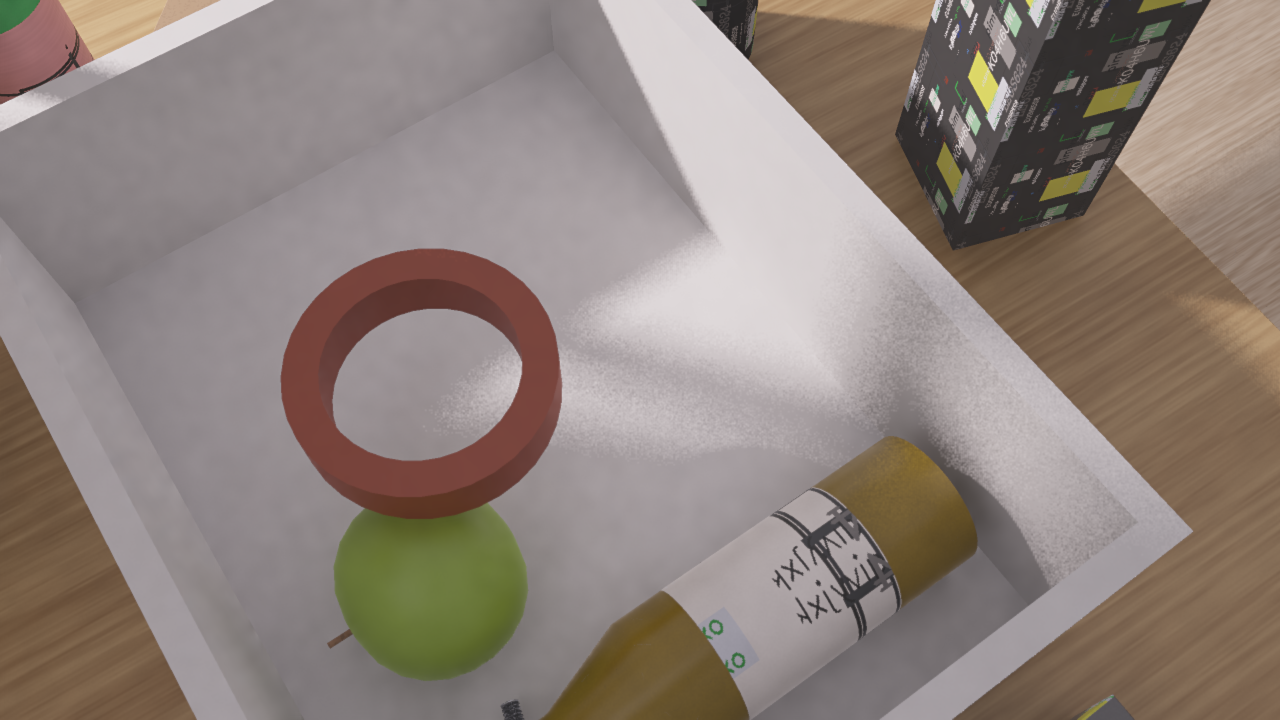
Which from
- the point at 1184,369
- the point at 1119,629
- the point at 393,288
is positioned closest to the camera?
the point at 393,288

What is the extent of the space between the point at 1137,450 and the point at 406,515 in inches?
12.92

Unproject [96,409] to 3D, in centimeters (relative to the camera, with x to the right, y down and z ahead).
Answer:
(-20.4, 1.9, 44.8)

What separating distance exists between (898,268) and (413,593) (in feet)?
0.708

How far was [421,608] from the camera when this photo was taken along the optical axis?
43.3cm

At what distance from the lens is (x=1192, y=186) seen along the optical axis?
1.406m

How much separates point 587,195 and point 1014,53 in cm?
21.9

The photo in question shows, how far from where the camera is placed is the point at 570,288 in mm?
576

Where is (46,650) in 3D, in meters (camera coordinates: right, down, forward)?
(-0.249, 0.122, 0.501)

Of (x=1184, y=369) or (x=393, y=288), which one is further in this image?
(x=1184, y=369)

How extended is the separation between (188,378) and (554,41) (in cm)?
25.6

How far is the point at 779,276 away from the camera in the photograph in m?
0.546

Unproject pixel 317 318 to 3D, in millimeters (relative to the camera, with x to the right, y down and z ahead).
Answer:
(-123, -16, 455)

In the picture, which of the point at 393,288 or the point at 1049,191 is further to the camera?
the point at 1049,191

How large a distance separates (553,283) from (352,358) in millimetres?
102

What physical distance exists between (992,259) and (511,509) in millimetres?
265

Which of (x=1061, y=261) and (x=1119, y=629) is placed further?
(x=1061, y=261)

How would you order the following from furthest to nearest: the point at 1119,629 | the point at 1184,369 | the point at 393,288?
the point at 1184,369
the point at 1119,629
the point at 393,288

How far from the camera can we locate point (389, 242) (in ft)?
1.929

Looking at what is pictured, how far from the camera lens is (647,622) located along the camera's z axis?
0.448 m

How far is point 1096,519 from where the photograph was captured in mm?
422

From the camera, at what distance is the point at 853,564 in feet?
1.487

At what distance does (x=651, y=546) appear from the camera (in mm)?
518
